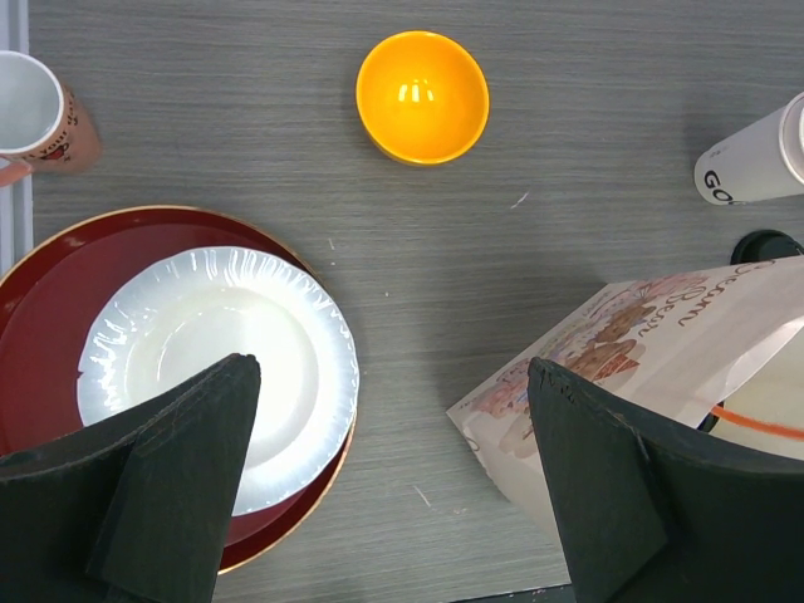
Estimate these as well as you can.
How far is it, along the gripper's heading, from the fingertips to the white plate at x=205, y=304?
17.5 centimetres
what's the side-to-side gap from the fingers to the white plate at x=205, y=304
left by 15.6 centimetres
